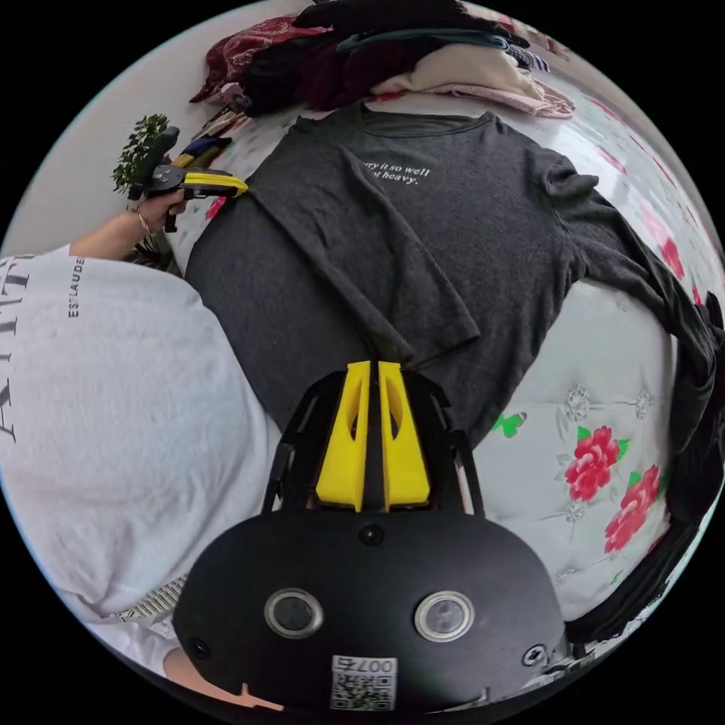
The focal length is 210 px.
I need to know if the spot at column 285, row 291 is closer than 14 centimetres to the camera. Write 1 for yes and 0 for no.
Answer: 0
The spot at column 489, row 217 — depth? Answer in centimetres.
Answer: 17.9
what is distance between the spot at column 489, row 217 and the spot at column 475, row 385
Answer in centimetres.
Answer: 19.2
